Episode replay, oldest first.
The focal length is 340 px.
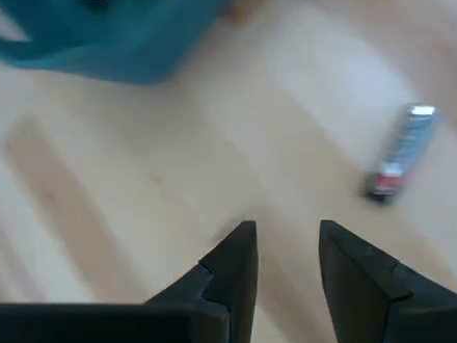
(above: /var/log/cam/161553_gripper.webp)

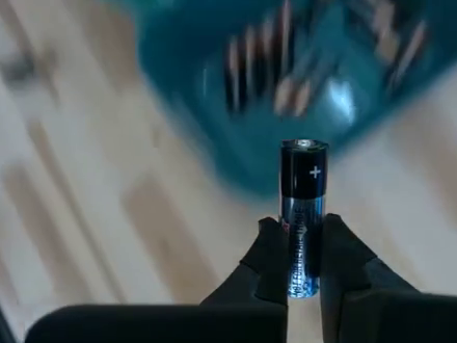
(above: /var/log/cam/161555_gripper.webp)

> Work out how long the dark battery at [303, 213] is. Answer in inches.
About 1.7 in.
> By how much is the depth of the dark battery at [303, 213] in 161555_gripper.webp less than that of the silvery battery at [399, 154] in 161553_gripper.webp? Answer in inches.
2.7 in.
